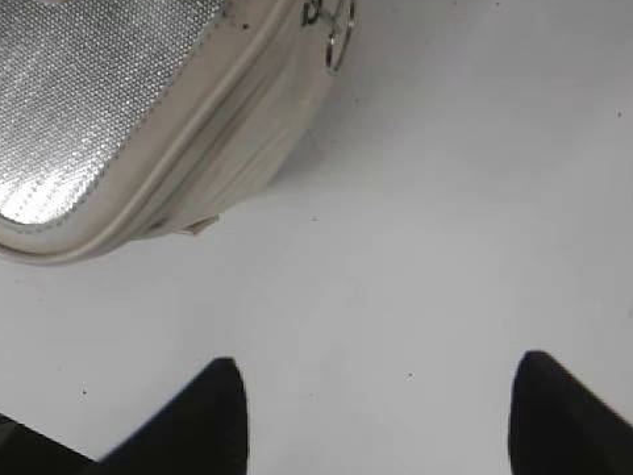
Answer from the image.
| forward reach from the gripper tips to the bag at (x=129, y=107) | 0.089 m |
| left/right shift for the bag | Left by 0.069 m |
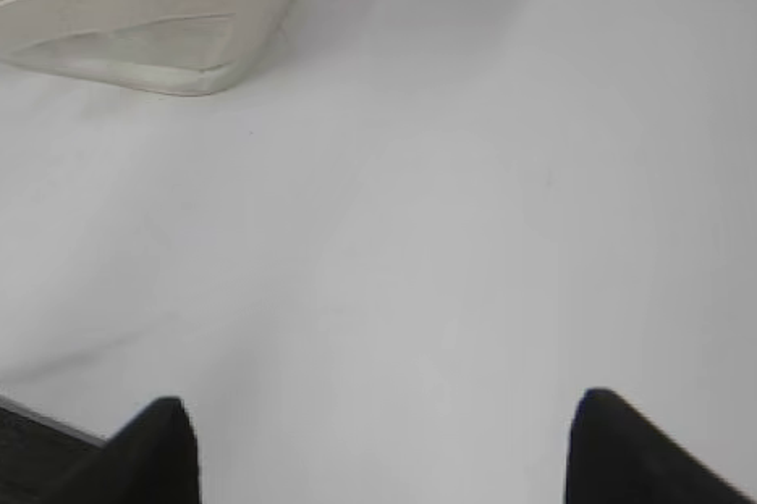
| forward reach from the gripper tips to the bag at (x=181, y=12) | 0.316 m |
| left/right shift for the bag | Left by 0.094 m |
